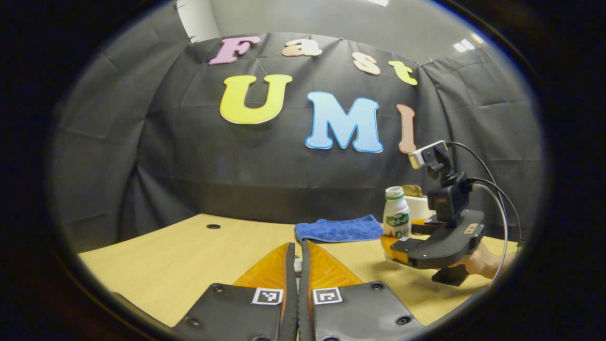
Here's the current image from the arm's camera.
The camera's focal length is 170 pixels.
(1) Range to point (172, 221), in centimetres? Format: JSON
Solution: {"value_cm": 62.1}
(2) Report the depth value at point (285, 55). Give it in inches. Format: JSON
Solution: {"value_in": 28.6}
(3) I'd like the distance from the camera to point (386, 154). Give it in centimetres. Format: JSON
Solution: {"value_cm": 72.3}
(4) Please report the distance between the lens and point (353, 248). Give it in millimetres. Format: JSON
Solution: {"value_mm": 458}
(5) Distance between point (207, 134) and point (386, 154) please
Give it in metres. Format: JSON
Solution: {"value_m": 0.827}
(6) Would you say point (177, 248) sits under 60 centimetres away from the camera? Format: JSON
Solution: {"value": true}
